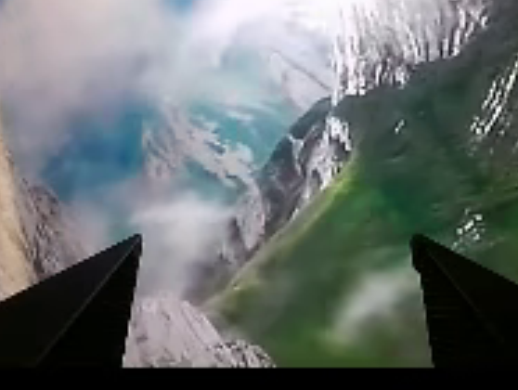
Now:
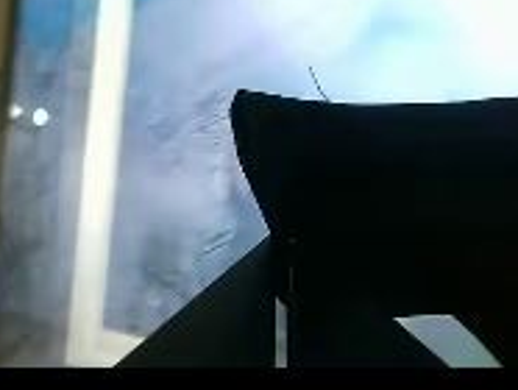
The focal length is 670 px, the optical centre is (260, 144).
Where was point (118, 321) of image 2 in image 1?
out of view
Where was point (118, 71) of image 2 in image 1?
out of view
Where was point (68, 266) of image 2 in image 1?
out of view
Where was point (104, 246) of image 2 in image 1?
out of view
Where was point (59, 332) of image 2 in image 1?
out of view
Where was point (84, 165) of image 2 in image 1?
out of view
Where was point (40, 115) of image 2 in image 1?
out of view
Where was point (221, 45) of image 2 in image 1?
out of view
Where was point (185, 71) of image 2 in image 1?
out of view
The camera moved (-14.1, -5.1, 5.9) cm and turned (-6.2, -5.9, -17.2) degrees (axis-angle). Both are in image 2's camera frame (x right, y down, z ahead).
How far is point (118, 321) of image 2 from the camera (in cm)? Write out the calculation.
In image 1: out of view, so can't triangulate
Estimated depth ≈ 42.4 cm
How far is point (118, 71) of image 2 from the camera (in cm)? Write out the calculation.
In image 1: out of view, so can't triangulate
Estimated depth ≈ 42.5 cm
